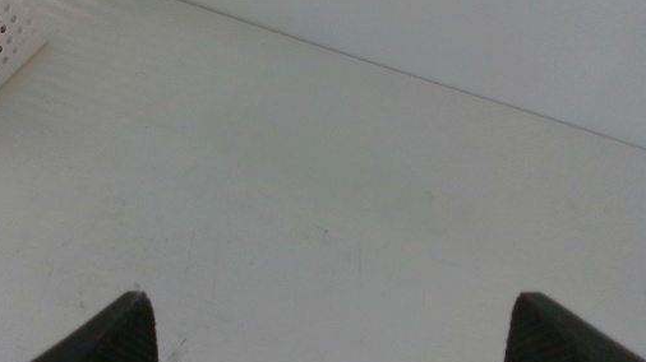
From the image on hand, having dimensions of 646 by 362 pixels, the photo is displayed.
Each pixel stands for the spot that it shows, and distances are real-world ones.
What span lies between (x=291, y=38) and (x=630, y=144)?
0.38 m

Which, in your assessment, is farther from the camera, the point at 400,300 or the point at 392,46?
the point at 392,46

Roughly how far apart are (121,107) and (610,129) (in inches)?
19.81

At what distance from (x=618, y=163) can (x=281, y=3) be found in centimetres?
38.9

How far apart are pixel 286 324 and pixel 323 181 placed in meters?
0.15

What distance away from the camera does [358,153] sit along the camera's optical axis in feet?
1.94

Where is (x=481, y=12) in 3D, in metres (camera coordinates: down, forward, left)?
(-0.158, 0.551, -0.148)

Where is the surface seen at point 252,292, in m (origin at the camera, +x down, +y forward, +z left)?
(0.097, 0.498, 0.062)

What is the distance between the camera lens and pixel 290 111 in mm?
616

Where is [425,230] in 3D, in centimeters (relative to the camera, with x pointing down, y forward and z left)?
(4.6, 54.4, -9.6)

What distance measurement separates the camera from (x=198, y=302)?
489mm

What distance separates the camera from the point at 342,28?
0.64 meters

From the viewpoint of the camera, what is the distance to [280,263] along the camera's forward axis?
51.6cm

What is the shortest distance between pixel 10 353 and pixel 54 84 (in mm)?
295

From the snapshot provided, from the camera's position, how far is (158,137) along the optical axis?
1.919ft

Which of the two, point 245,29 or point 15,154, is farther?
point 245,29

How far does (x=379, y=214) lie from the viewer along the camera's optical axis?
55.0 cm

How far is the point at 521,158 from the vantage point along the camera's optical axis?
59.7 cm

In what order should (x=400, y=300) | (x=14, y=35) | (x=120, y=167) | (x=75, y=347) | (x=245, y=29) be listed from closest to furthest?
(x=75, y=347), (x=400, y=300), (x=120, y=167), (x=14, y=35), (x=245, y=29)

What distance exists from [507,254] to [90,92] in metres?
0.46

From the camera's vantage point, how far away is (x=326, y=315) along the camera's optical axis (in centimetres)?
49.1

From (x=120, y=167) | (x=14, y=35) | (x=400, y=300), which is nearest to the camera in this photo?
(x=400, y=300)

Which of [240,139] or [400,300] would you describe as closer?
[400,300]
